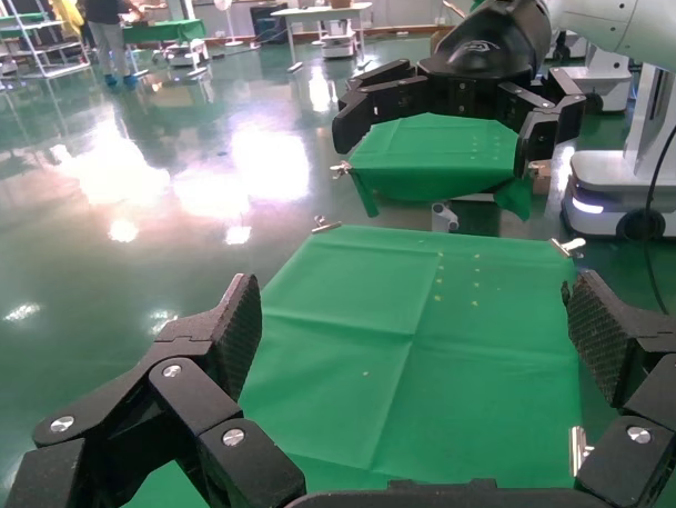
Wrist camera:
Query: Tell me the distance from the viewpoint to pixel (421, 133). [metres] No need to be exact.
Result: 1.70 metres.
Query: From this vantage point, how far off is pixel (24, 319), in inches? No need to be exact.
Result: 84 inches.
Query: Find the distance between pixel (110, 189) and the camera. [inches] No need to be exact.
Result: 128 inches.
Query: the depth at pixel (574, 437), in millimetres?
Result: 619 millimetres.
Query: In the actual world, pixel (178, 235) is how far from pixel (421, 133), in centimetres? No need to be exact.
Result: 154 centimetres.
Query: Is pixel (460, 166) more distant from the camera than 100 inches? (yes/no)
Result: No.
